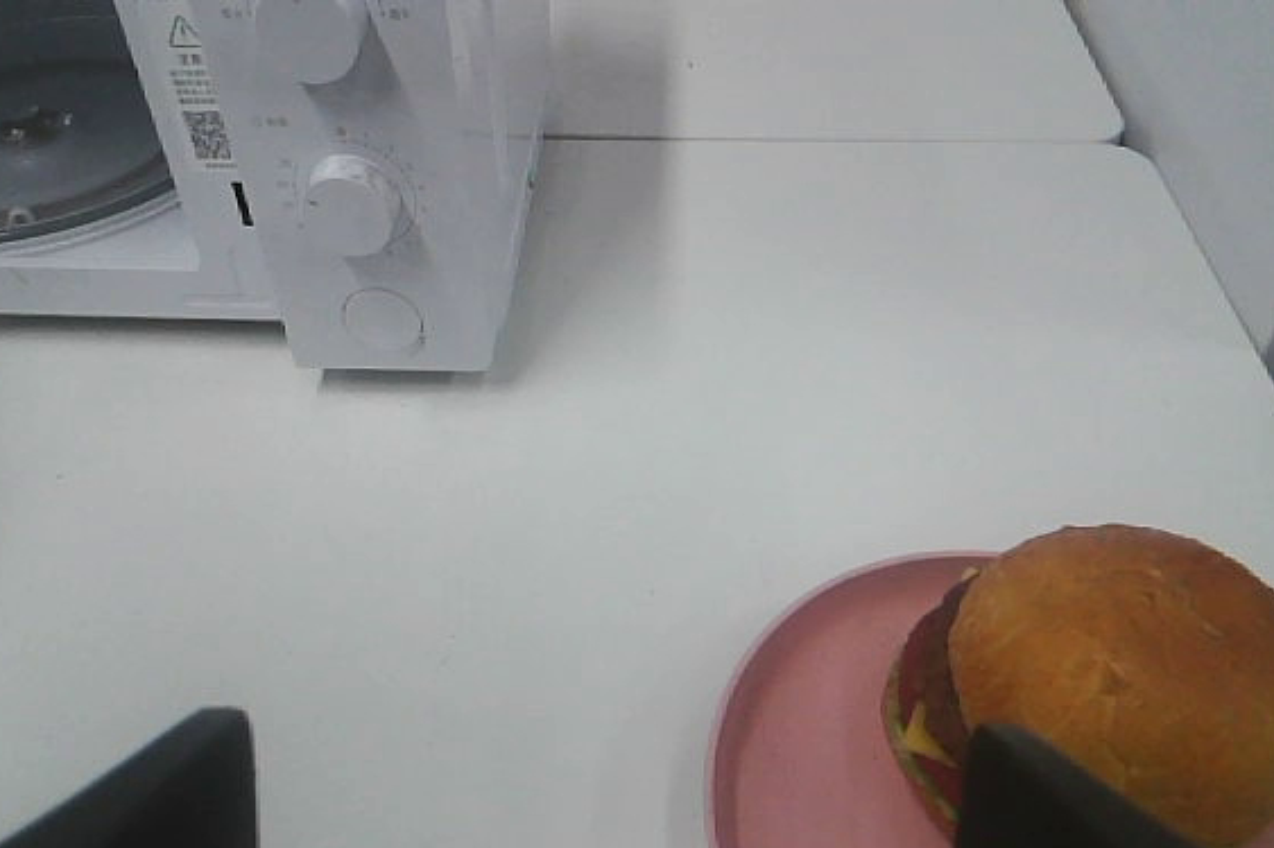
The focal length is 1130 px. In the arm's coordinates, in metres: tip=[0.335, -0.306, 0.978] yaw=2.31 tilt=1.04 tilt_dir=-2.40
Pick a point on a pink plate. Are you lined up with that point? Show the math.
Pink plate: at (799, 840)
Going straight down, the gripper lands: below the picture
Gap right in the picture ≈ 0.060 m
Gap up in the picture ≈ 0.088 m
Picture right, in the arm's axes = (cos(yaw), sin(yaw)) = (cos(2.31), sin(2.31)) = (-0.674, 0.739)
Picture up, in the arm's axes = (-sin(yaw), cos(yaw)) = (-0.739, -0.674)
Move = gap right × picture right + gap up × picture up = 0.060 × (-0.674, 0.739) + 0.088 × (-0.739, -0.674) = (-0.105, -0.015) m
Target = tip + move = (0.335, -0.306) + (-0.105, -0.015) = (0.230, -0.321) m
Distance to move = √((-0.105)² + (-0.015)²) = 0.106 m
Lined up (within 0.02 m)? 0.106 ≥ 0.02, so no
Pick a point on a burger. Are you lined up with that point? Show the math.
Burger: at (1128, 681)
Going straight down, the gripper lands: below the picture
Gap right in the picture ≈ 0.134 m
Gap up in the picture ≈ 0.095 m
Picture right, in the arm's axes = (cos(yaw), sin(yaw)) = (cos(2.31), sin(2.31)) = (-0.674, 0.739)
Picture up, in the arm's axes = (-sin(yaw), cos(yaw)) = (-0.739, -0.674)
Move = gap right × picture right + gap up × picture up = 0.134 × (-0.674, 0.739) + 0.095 × (-0.739, -0.674) = (-0.161, 0.035) m
Target = tip + move = (0.335, -0.306) + (-0.161, 0.035) = (0.174, -0.271) m
Distance to move = √((-0.161)² + 0.035²) = 0.165 m
Lined up (within 0.02 m)? 0.165 ≥ 0.02, so no
